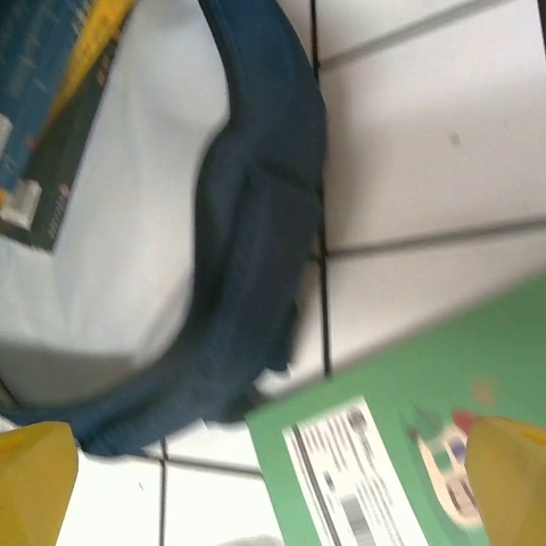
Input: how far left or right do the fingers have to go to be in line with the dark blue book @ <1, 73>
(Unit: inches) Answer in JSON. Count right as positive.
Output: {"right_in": -6.5}
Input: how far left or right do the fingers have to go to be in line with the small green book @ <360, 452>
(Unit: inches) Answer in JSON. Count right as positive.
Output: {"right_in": 1.5}
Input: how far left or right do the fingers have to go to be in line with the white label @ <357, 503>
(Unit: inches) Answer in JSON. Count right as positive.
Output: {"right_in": 1.4}
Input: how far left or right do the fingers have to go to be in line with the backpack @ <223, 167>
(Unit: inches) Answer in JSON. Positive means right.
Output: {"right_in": -0.7}
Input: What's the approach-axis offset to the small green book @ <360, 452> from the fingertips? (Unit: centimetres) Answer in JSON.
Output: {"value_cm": 6.2}
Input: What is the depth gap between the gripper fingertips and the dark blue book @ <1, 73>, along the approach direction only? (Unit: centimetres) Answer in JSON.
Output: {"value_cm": 23.7}
